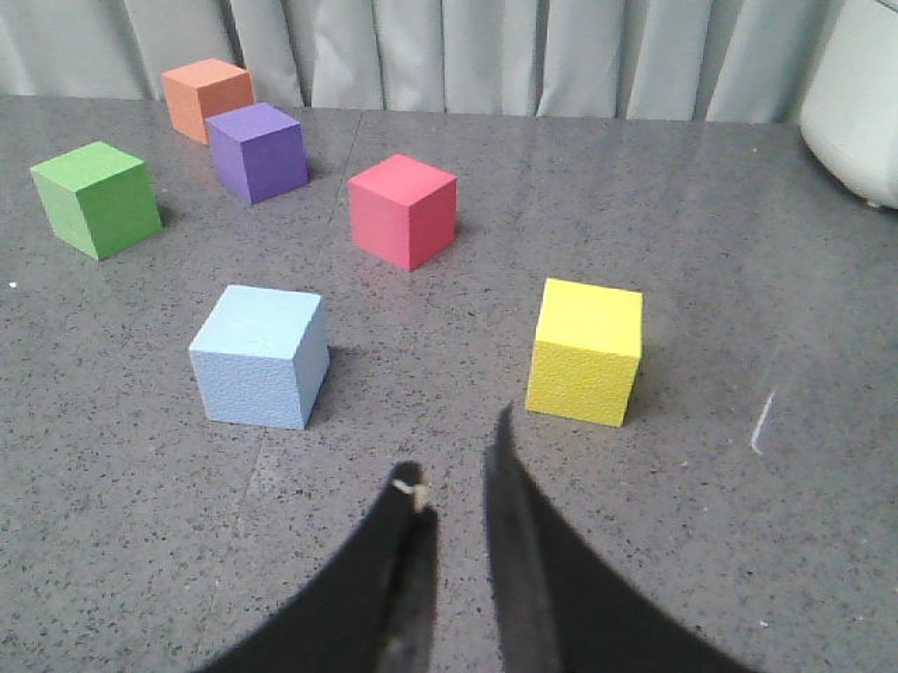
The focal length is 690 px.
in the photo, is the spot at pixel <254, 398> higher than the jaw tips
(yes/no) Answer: Yes.
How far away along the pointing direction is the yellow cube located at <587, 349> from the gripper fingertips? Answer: Still 26 centimeters.
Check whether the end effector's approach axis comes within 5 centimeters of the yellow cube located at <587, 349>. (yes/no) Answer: no
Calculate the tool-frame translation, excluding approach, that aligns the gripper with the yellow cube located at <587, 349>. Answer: Shift 8 centimeters right and 8 centimeters down.
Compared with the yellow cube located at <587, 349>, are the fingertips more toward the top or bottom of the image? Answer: The fingertips are closer to the bottom edge than the yellow cube located at <587, 349>.
